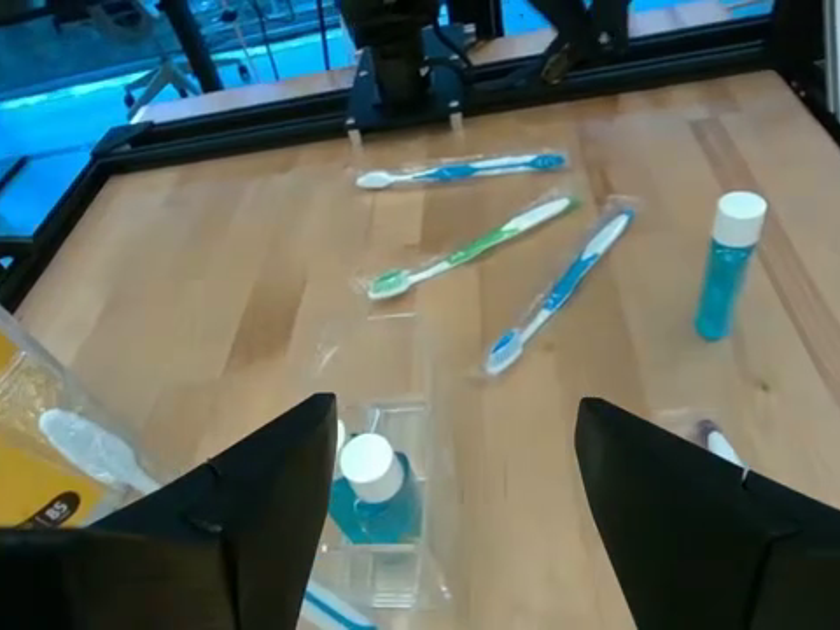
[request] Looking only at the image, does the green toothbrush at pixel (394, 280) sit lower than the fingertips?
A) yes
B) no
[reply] B
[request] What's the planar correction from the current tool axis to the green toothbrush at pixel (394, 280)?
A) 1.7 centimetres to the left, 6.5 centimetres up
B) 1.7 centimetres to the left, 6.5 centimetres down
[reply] B
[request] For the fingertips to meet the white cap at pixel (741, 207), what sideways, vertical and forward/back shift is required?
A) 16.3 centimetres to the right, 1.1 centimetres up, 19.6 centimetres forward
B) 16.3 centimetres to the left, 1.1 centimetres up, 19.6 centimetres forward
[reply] A
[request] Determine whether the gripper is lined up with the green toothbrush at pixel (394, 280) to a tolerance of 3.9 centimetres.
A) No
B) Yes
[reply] A
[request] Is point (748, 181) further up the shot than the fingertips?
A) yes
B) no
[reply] A
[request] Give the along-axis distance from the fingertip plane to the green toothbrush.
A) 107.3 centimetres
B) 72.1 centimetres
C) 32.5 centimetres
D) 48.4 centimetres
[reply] C
